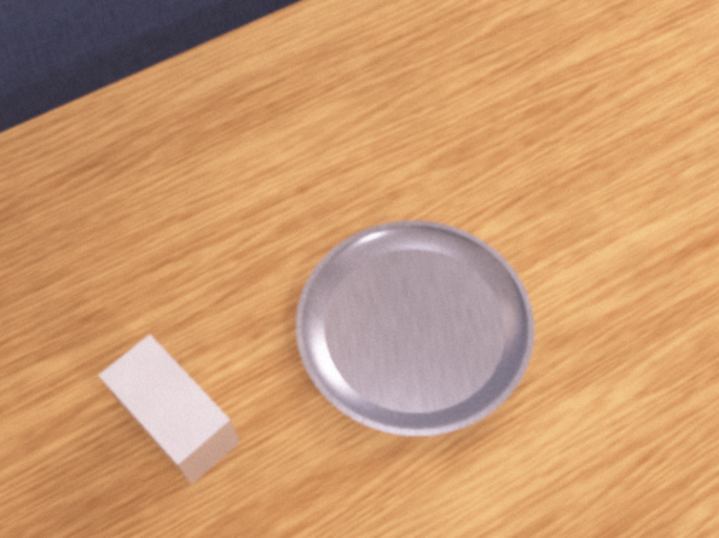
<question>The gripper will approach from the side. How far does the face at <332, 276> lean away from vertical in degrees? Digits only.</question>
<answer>62</answer>
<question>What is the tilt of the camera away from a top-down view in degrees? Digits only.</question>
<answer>29</answer>
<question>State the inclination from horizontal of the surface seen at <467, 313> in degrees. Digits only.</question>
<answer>0</answer>
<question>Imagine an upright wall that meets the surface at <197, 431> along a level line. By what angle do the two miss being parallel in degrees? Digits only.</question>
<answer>90</answer>
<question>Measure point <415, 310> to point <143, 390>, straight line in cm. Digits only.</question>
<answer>23.4</answer>
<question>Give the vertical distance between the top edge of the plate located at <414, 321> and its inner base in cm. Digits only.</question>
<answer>1.1</answer>
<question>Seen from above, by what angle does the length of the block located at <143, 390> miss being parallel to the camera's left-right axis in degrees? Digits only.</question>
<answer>46</answer>
